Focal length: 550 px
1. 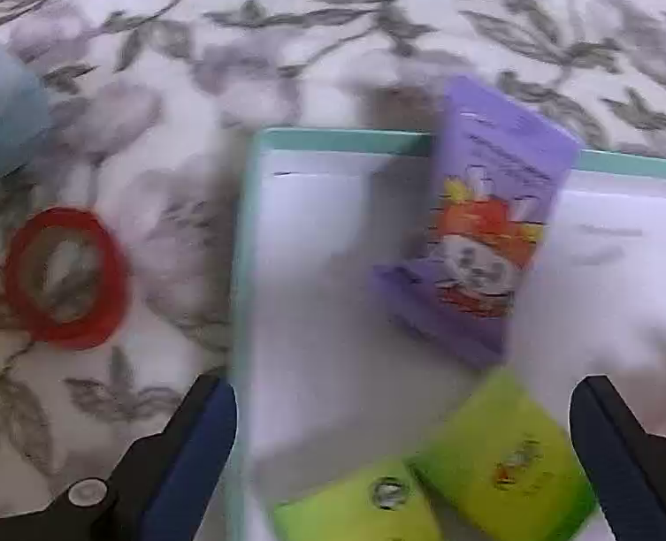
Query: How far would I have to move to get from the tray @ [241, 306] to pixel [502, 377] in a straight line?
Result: 9.2 cm.
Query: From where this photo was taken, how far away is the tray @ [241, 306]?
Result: 18.2 cm.
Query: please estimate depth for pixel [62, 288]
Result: 20.8 cm.
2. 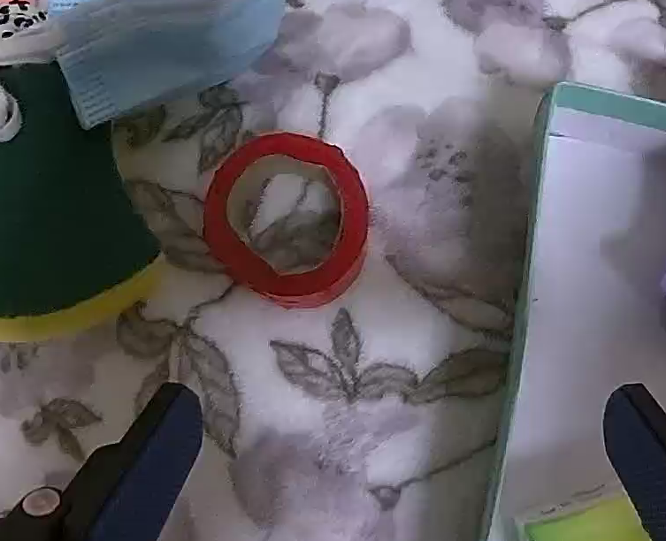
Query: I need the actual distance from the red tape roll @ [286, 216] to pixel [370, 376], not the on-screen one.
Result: 6.2 cm.
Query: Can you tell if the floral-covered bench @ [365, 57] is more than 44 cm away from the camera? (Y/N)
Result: N.
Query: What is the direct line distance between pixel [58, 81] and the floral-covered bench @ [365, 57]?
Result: 11.9 cm.
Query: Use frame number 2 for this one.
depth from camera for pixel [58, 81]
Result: 17.2 cm.
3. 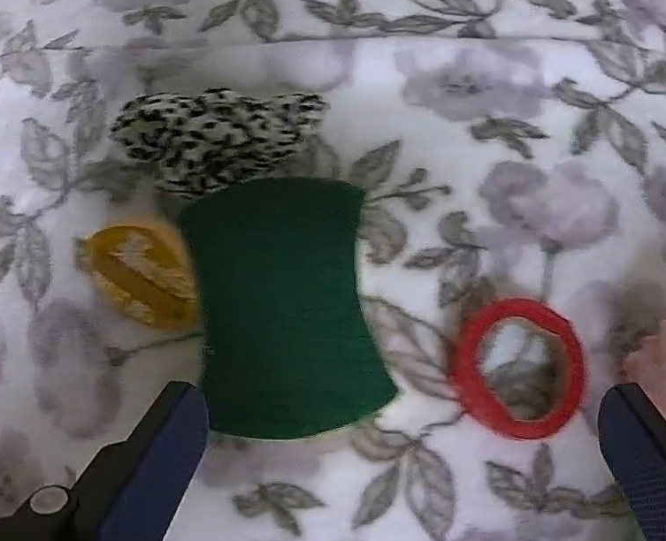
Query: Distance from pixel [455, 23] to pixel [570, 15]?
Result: 7.2 cm.
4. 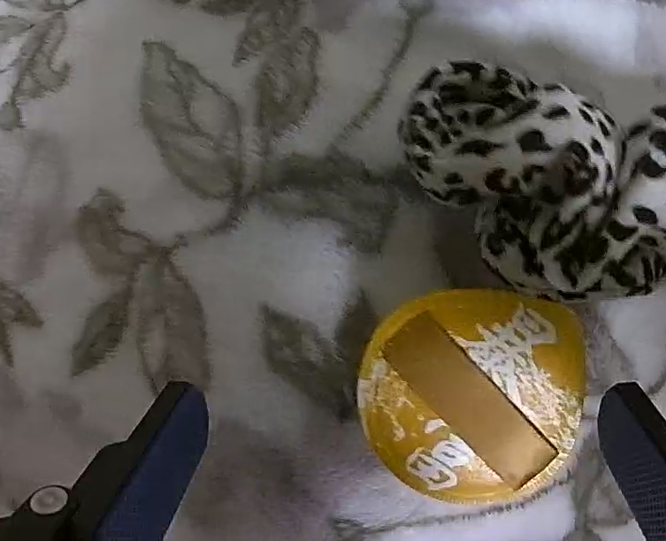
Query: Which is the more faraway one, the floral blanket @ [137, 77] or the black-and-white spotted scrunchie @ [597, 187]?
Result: The floral blanket.
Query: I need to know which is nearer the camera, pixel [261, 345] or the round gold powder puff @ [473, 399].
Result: The round gold powder puff @ [473, 399].
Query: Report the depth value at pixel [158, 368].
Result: 13.7 cm.
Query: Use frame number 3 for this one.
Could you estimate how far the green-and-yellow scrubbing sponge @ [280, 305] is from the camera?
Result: 18.5 cm.
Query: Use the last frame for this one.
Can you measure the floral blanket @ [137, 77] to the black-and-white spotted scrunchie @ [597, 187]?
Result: 13.0 cm.
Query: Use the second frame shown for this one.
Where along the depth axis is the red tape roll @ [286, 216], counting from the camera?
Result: 18.7 cm.
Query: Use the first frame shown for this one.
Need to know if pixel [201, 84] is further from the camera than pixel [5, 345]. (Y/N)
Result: Y.
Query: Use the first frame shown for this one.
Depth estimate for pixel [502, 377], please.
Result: 17.7 cm.
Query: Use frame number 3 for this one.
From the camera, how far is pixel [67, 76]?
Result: 26.2 cm.
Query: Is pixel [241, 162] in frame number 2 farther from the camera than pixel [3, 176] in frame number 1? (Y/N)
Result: N.
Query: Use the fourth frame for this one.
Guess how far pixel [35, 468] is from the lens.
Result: 13.9 cm.
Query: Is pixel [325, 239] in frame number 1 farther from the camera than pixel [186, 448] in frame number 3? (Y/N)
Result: Y.
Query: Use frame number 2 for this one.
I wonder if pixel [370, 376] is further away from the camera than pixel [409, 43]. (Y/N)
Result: N.
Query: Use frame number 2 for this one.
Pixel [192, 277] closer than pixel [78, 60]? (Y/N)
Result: N.
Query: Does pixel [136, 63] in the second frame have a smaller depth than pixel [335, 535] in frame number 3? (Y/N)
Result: Y.
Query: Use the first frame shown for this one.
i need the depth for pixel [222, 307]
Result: 20.9 cm.
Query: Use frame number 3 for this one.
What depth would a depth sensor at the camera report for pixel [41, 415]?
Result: 21.9 cm.
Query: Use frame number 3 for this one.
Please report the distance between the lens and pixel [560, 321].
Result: 20.5 cm.
